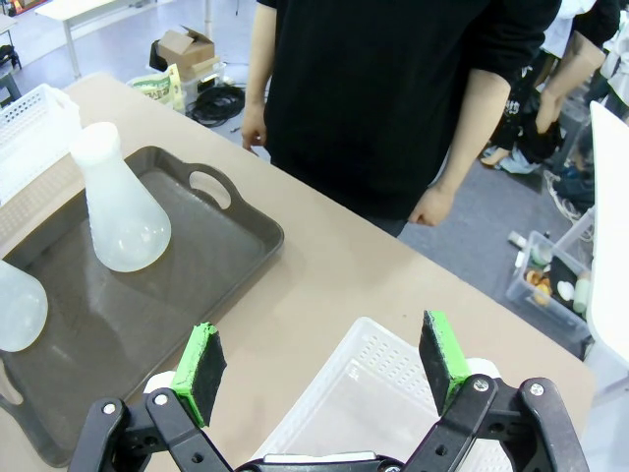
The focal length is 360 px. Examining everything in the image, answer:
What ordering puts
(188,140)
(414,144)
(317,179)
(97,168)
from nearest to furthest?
(97,168) → (414,144) → (188,140) → (317,179)

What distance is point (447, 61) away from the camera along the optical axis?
403mm

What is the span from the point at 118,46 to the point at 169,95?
5.536 ft

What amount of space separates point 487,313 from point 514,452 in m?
0.363

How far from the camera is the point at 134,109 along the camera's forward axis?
59.9cm

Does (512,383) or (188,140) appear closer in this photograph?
(512,383)

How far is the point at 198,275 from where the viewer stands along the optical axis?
40.8cm

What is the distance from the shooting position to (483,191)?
1881 millimetres

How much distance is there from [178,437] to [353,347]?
0.860 ft

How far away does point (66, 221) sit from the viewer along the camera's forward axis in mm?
417

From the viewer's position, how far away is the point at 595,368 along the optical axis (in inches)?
44.23

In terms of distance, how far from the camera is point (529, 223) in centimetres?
177.1

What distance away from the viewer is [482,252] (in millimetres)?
1614

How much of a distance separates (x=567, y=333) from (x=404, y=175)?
1.448 metres

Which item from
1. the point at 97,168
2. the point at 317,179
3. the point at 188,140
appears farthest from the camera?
the point at 317,179

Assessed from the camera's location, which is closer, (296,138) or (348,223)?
(348,223)

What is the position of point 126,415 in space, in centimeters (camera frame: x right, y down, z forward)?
(-6.0, 5.5, 9.4)

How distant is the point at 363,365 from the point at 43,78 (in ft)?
11.429

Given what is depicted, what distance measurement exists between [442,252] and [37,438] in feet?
5.291

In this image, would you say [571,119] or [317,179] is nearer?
[317,179]

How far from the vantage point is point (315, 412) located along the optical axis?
1.089 ft

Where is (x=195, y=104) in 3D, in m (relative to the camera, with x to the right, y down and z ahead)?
(-0.736, -0.858, 1.997)

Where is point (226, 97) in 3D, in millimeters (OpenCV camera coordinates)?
(-553, -918, 2064)
